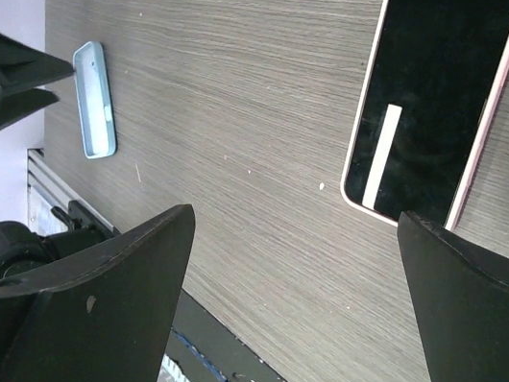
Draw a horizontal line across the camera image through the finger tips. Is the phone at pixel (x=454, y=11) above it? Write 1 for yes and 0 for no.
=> 1
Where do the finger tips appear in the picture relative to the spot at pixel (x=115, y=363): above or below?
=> above
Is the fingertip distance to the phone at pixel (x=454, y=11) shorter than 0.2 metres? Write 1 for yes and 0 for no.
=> 1
